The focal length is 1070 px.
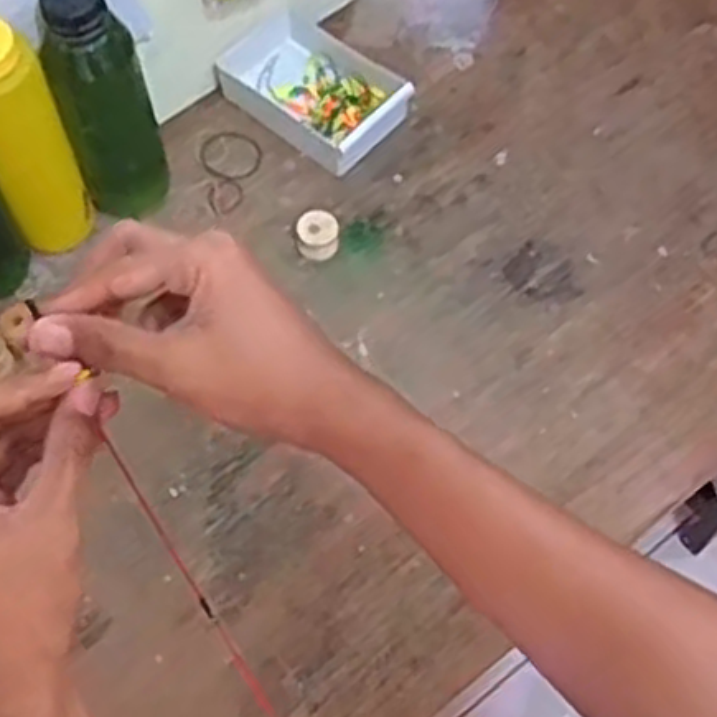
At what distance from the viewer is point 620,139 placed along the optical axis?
0.83m

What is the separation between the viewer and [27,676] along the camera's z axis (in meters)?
0.38

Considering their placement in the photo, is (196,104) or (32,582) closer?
(32,582)

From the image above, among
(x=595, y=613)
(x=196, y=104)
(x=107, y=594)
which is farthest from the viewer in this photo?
(x=196, y=104)

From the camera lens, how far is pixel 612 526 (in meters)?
0.73

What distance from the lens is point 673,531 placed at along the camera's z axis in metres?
1.45

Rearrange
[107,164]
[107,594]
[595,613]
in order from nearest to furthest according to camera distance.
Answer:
[595,613] → [107,594] → [107,164]

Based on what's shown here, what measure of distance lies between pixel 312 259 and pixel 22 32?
0.25 meters

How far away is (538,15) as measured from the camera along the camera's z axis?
91.5 centimetres

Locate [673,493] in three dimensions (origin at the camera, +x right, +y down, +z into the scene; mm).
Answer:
(218, 96, 741)

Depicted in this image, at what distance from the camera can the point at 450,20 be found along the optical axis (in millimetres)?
910

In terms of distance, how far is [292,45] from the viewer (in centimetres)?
89.3

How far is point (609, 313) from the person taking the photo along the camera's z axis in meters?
0.78

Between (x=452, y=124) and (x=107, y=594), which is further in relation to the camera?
(x=452, y=124)

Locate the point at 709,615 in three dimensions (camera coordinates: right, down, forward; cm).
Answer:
(13.1, 9.7, 39.4)

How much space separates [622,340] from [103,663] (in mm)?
424

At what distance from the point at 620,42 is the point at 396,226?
0.848 ft

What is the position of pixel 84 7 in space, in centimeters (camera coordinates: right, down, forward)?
(-17.4, -22.0, 69.8)

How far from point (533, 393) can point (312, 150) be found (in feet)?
0.85

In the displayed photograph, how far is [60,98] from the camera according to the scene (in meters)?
0.73

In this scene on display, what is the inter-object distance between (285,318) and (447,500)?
94mm

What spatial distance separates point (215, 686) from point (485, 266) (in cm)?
36.2
